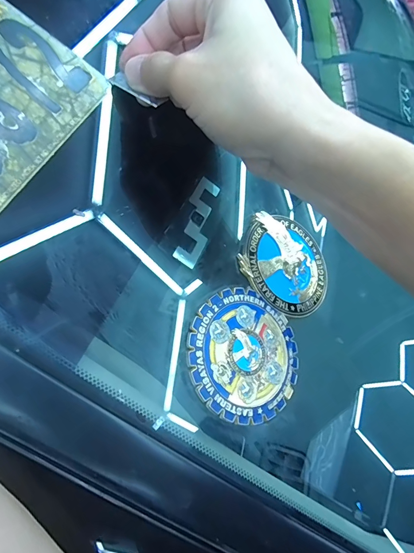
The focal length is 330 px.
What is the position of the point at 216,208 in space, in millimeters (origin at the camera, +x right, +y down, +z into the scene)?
(6, -44, 214)

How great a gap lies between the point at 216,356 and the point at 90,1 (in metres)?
0.234

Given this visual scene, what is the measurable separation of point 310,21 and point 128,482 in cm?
151.4

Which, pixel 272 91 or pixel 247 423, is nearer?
pixel 272 91

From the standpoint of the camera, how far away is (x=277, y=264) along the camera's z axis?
0.219 m

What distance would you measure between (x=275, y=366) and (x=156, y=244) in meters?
0.099

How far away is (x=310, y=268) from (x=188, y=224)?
0.311 feet

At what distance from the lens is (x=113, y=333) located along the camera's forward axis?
158 mm

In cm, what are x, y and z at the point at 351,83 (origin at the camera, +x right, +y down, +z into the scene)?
(64.1, -85.8, 147.2)

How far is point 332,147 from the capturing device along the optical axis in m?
0.143

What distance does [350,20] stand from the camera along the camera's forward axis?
1.199 m

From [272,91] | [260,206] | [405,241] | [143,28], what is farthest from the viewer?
[260,206]

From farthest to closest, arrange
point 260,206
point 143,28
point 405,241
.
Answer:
point 260,206 → point 143,28 → point 405,241

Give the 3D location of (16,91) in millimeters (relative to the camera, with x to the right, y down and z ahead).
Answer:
(-97, -94, 169)

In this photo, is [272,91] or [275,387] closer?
[272,91]

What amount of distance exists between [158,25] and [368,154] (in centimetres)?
13.5

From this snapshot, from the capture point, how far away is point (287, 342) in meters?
0.204

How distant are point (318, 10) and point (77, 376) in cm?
144.2

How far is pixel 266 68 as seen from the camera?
5.59 inches

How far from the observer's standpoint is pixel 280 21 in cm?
114.7

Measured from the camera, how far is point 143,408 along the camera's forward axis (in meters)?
0.159

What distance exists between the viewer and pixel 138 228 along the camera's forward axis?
7.16 inches
